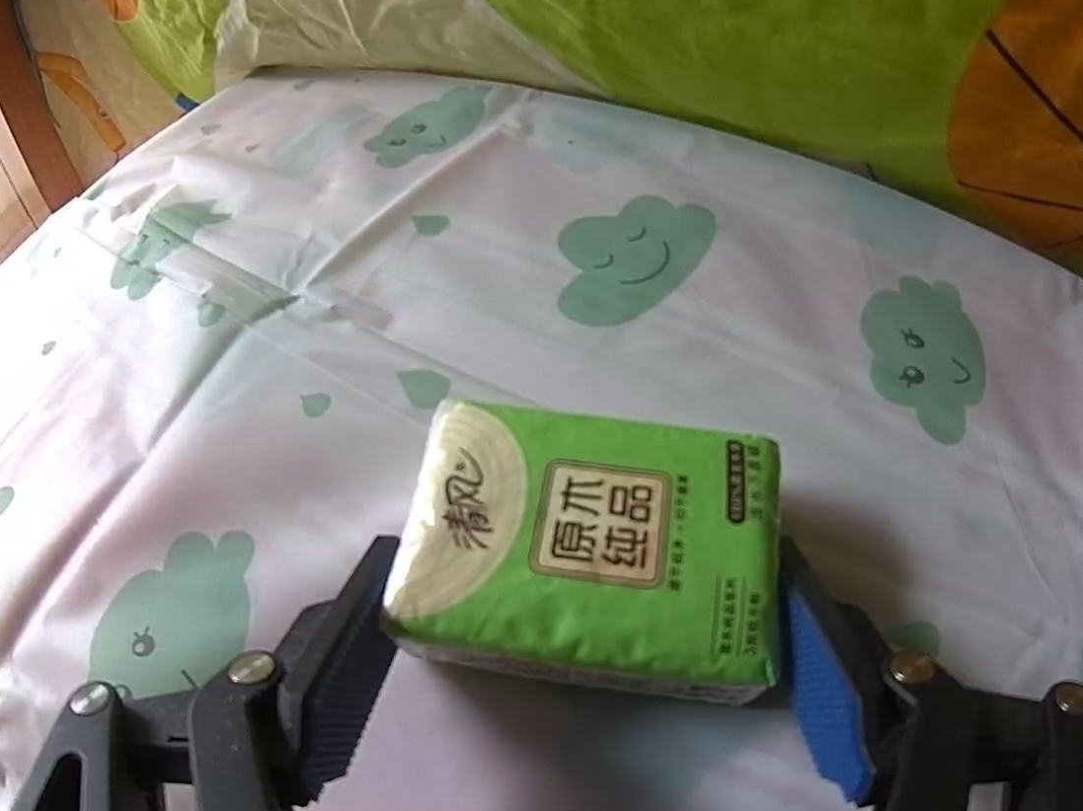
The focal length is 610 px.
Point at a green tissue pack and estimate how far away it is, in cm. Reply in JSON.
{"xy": [585, 550], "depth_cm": 9.9}
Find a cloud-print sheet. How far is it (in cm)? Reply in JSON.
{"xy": [168, 425], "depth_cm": 14.2}
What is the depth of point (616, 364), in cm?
15.8
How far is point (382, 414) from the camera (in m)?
0.146
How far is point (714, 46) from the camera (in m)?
0.178
